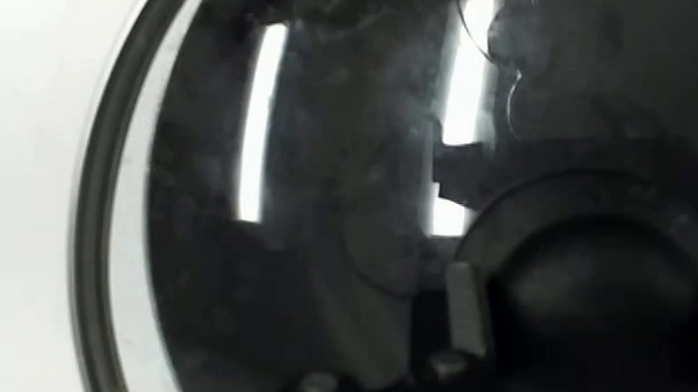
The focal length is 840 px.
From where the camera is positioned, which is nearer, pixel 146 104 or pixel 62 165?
pixel 146 104

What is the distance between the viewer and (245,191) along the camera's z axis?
0.719 ft

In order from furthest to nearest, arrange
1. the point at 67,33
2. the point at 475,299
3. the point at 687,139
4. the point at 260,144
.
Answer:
1. the point at 67,33
2. the point at 260,144
3. the point at 687,139
4. the point at 475,299

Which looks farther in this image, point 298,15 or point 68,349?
point 68,349

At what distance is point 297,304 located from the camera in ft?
0.715

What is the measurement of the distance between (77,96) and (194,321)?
0.584ft

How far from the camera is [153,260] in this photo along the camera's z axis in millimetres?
225

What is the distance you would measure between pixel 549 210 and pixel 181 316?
0.108 metres

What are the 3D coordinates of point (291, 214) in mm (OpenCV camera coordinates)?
(-14, 5, 217)

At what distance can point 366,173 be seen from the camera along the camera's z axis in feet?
0.693

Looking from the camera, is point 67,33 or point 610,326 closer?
point 610,326

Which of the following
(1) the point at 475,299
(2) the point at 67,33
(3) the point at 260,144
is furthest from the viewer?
(2) the point at 67,33

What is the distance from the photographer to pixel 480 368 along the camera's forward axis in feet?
0.405

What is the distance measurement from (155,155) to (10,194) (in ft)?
0.610

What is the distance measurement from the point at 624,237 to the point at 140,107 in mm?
127

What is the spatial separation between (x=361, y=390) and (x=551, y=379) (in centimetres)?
5.1

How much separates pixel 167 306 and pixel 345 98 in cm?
7.2

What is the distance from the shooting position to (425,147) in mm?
207

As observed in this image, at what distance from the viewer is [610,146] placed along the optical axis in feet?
0.651

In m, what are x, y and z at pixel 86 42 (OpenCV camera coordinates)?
(-0.108, -0.063, 0.366)

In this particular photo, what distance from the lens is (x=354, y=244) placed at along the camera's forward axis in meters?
0.213

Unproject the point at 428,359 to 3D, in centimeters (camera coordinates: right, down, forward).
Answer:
(1.2, 2.5, 12.6)

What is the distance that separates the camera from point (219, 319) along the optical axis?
224 mm
